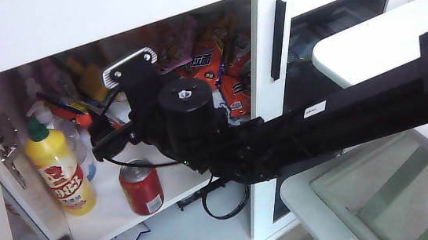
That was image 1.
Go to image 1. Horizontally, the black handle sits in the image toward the right.
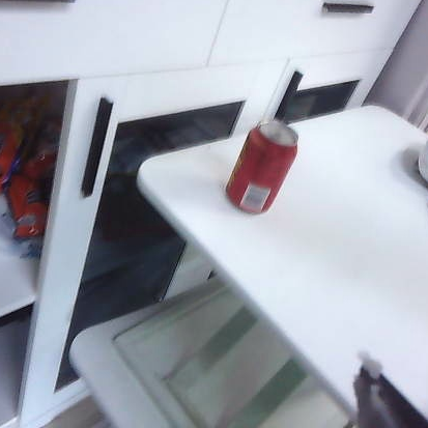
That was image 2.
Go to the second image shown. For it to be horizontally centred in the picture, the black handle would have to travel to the right.
